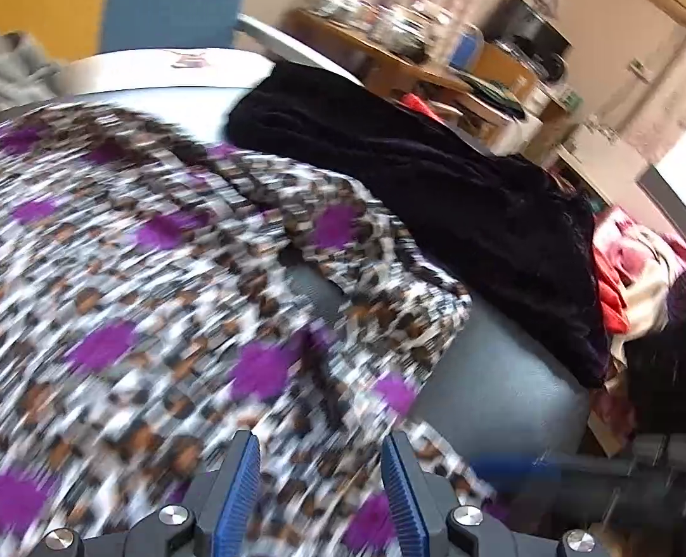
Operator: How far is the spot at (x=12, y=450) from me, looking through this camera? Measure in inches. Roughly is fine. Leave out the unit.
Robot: 4
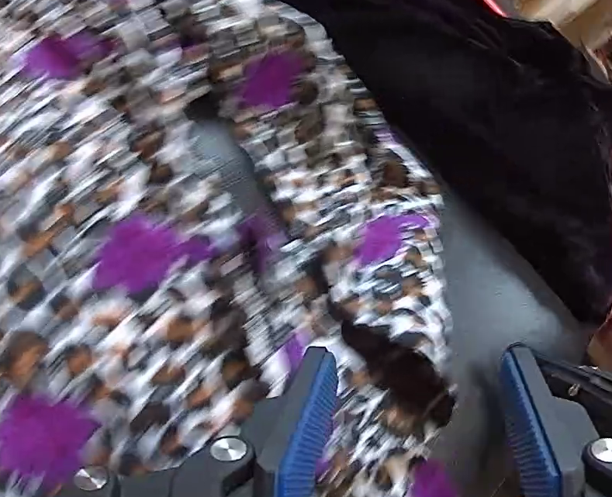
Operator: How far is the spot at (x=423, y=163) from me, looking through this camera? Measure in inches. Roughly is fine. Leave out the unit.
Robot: 12
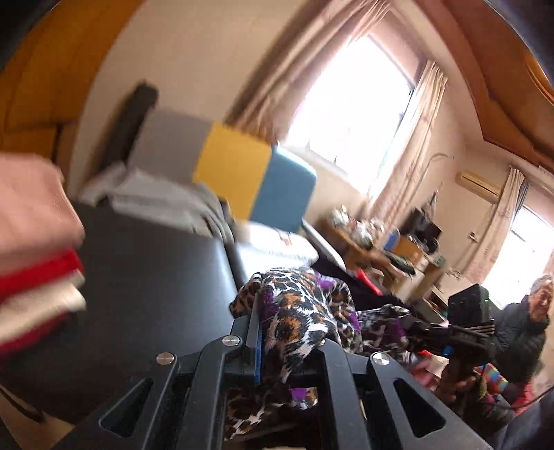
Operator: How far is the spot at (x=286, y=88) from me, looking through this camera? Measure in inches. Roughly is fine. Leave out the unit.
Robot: 43
